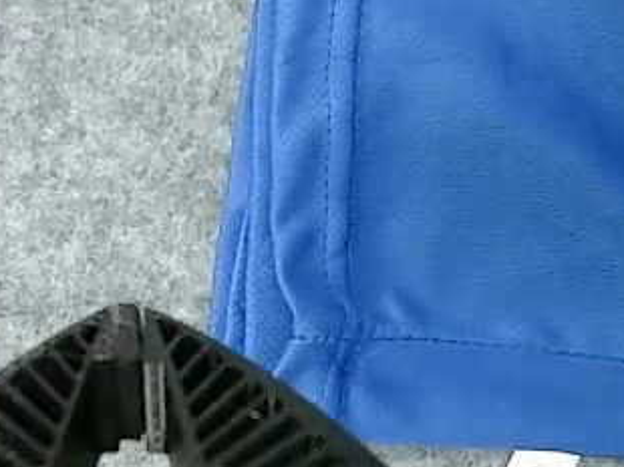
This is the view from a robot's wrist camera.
Given 40 cm, is the spot at pixel column 427, row 409 nearer the camera than that? (Y/N)

Y.

The spot at pixel column 427, row 409 from the spot at pixel column 538, row 242, distance? Answer in a sentence.

The distance separating the spot at pixel column 427, row 409 and the spot at pixel column 538, row 242 is roughly 4 cm.

Tell me the distance from the camera to the spot at pixel column 113, row 465. Answer in a sentence.

The spot at pixel column 113, row 465 has a depth from the camera of 21 cm.

Measure the spot at pixel column 600, row 399 to the spot at pixel column 196, row 188, straight line. Answer in a sentence.

distance from the spot at pixel column 600, row 399 to the spot at pixel column 196, row 188 is roughly 10 cm

How far away does the spot at pixel column 447, row 246 sit from the point where this was shot? Answer in a sentence.

The spot at pixel column 447, row 246 has a depth from the camera of 21 cm.

What's the distance from my viewpoint to the spot at pixel column 538, row 242? Answer in a sentence.

Along the camera's viewing axis, the spot at pixel column 538, row 242 is 21 cm out.

How far are the spot at pixel column 319, row 121 and the spot at pixel column 113, row 465 from each other? Reply in plain English.

Straight-line distance, the spot at pixel column 319, row 121 to the spot at pixel column 113, row 465: 9 cm.

